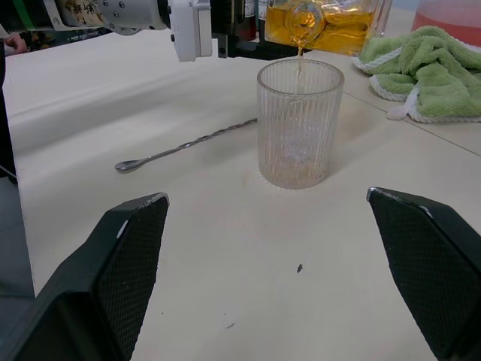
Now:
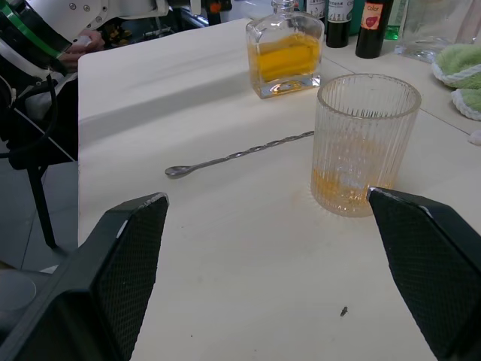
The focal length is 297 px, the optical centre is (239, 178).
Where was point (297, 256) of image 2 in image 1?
[254, 229]
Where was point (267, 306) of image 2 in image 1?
[232, 276]
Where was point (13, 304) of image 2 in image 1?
out of view
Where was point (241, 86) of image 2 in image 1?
[182, 84]
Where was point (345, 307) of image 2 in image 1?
[300, 265]
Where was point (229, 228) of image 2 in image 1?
[187, 212]
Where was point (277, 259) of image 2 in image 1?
[236, 233]
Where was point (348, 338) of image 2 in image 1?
[306, 290]
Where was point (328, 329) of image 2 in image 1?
[288, 285]
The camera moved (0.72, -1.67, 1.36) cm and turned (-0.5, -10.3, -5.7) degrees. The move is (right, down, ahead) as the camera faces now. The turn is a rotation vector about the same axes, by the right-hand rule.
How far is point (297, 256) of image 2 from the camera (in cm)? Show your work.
Match in image 1: (254, 229)
Lens distortion: small
Corrected for the turn = (254, 229) rotated by (0.5, 10.3, 5.7) degrees = (303, 231)
Disparity in y = 231 - 256 = -25 px
Pixels from centre = 231 - 178 = 53 px
Depth = (focal length × move down - pixels from centre × move ahead) / disparity = (297 × (-1.67) - 53 × 1.36) / (-25) = (-495.99 - 72.08) / (-25) = -568.07 / (-25) = 22.7 cm
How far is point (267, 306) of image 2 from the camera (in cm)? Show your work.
Match in image 1: (232, 276)
Lens distortion: small
Corrected for the turn = (232, 276) rotated by (0.5, 10.3, 5.7) degrees = (276, 275)
Disparity in y = 275 - 306 = -31 px
Pixels from centre = 275 - 178 = 97 px
Depth = (focal length × move down - pixels from centre × move ahead) / disparity = (297 × (-1.67) - 97 × 1.36) / (-31) = (-495.99 - 131.92) / (-31) = -627.91 / (-31) = 20.3 cm
